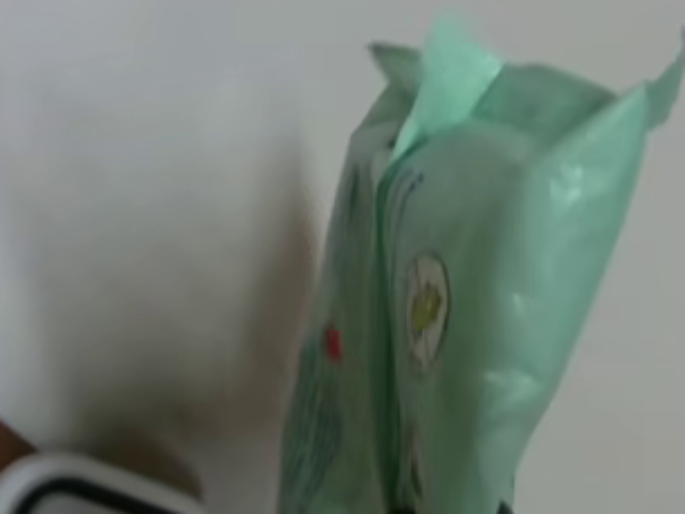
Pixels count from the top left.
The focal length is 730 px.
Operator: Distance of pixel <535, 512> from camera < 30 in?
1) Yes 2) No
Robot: 1
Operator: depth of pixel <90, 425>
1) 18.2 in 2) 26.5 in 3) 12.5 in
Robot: 3
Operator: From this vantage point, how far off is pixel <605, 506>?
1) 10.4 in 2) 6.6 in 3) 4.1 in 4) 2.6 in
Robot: 1
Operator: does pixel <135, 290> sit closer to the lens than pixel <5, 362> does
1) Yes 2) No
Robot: 1
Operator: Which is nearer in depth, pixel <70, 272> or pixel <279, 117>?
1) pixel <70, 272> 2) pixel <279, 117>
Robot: 2
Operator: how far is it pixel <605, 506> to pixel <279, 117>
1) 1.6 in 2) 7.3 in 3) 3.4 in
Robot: 2
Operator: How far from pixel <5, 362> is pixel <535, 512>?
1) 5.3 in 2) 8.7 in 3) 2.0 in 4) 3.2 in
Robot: 2
